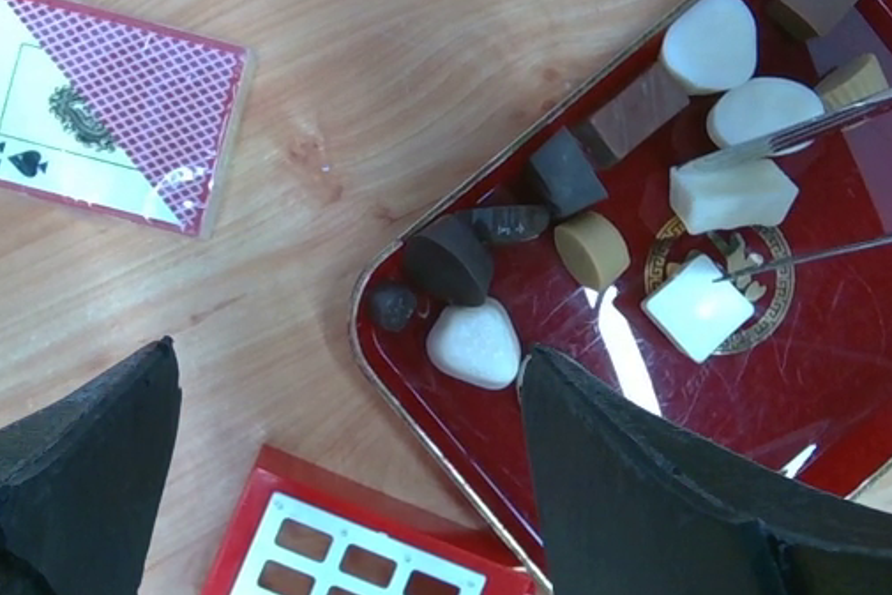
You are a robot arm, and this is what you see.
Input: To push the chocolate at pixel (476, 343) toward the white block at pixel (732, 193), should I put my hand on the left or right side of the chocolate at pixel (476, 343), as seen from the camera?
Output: Left
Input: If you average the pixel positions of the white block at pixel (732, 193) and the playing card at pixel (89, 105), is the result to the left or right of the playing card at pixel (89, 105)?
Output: Right
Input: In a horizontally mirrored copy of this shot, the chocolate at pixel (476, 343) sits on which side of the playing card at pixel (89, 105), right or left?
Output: Left
